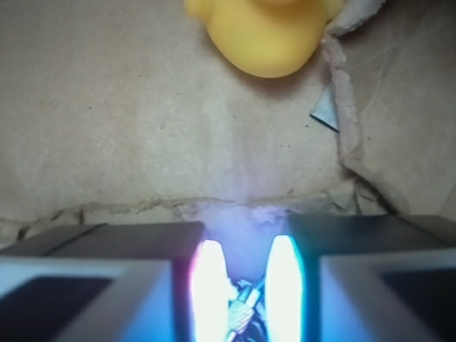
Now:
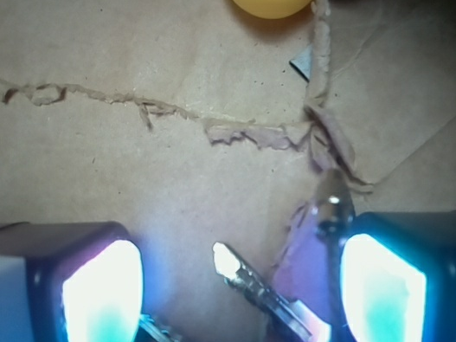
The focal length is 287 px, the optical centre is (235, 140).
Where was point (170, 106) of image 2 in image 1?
[203, 200]
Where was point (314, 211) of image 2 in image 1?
hidden
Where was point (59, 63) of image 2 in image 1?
[64, 184]
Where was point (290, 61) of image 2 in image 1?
[310, 114]
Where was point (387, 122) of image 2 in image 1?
[426, 152]
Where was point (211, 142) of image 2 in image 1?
[256, 227]
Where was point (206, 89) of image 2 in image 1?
[233, 169]
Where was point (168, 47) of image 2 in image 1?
[177, 132]
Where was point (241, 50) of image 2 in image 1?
[257, 114]
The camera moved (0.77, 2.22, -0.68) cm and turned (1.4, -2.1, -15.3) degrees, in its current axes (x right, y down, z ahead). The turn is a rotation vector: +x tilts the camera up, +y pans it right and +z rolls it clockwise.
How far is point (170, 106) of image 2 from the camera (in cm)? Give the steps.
Match in image 1: (203, 200)
Lens distortion: small
Without the rotation = (203, 200) rotated by (-1.4, 2.1, 15.3) degrees = (198, 198)
Disparity in y = 198 - 106 = 92 px
Pixels from centre = 198 - 140 = 58 px
Depth = (focal length * move down - pixels from centre * move ahead) / disparity = (287 * 2.22 - 58 * (-0.68)) / 92 = (637.14 - (-39.44)) / 92 = 676.58 / 92 = 7.4 cm
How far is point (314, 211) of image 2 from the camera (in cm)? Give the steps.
Match in image 1: hidden, so can't triangulate
Estimated depth ≈ 7.0 cm
